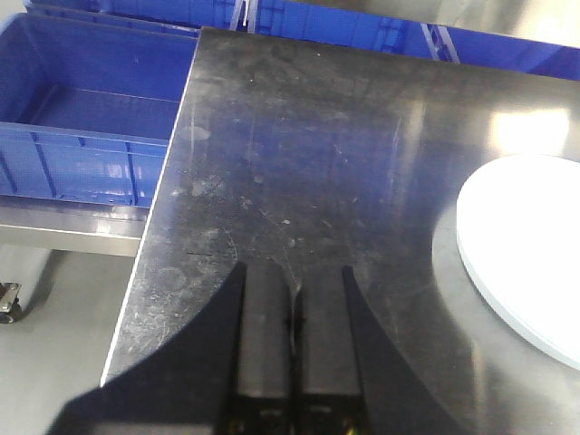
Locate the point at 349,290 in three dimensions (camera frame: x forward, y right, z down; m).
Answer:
(0.103, 0.016, 0.021)

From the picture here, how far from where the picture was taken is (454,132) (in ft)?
1.368

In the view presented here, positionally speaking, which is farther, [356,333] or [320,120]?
[320,120]

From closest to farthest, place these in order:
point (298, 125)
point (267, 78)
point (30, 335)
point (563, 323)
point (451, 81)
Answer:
point (563, 323) < point (298, 125) < point (267, 78) < point (451, 81) < point (30, 335)

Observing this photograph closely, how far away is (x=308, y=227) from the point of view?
1.039 feet

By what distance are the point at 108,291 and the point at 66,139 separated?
0.542 metres

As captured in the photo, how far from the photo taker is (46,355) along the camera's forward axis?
3.239ft

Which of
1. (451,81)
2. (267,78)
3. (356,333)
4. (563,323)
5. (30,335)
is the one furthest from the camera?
(30,335)

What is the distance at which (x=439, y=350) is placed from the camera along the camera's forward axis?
268mm

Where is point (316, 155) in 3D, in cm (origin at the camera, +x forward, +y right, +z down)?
(36.9, 3.1, -3.3)

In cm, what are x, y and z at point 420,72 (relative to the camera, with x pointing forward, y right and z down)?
(48.0, 15.0, -13.1)

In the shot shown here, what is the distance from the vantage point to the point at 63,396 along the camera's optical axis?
0.937 m

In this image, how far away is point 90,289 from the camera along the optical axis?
3.628 feet

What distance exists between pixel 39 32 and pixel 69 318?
0.621 meters

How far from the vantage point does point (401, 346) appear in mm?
268

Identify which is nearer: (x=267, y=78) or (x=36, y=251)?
(x=267, y=78)

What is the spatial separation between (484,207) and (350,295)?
0.811 ft

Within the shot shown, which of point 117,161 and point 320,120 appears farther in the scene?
point 117,161

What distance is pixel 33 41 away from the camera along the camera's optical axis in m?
0.904

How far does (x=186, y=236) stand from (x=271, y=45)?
26.2cm

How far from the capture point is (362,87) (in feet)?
1.465

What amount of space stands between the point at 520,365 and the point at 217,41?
385mm

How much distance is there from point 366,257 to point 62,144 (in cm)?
55.7
